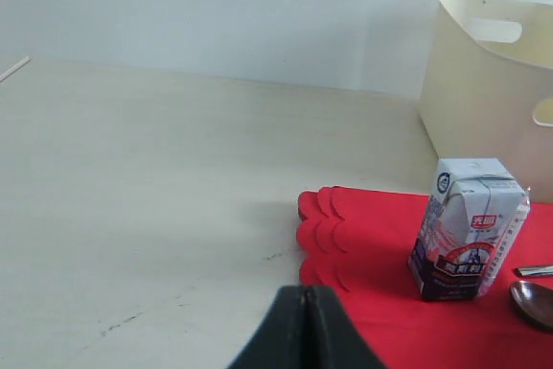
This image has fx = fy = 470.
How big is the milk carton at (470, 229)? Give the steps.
True size ≈ 10.6 cm
Endpoints: (449, 299), (492, 158)
Apparent size = √((492 − 449)² + (299 − 158)²) = 147 px
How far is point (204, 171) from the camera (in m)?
0.48
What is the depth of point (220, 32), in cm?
64.2
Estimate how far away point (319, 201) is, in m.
0.43
